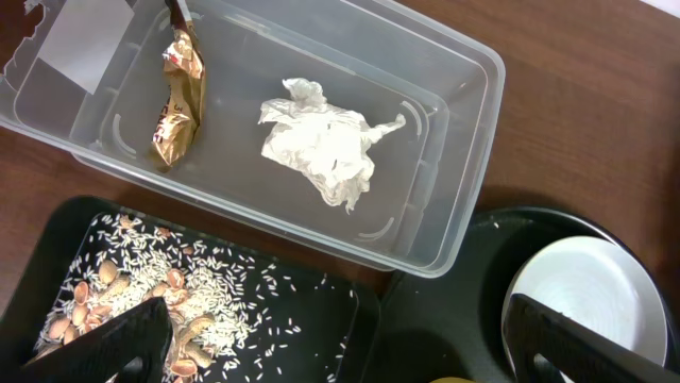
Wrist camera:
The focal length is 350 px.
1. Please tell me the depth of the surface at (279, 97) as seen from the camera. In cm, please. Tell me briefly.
The depth of the surface at (279, 97) is 34.2 cm.
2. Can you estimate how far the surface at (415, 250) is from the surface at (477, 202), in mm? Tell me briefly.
The surface at (477, 202) and the surface at (415, 250) are 111 mm apart.
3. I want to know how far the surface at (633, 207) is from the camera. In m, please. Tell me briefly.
The surface at (633, 207) is at a depth of 0.406 m.
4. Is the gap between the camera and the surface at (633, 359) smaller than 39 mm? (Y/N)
N
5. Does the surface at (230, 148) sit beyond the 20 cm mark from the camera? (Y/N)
Y
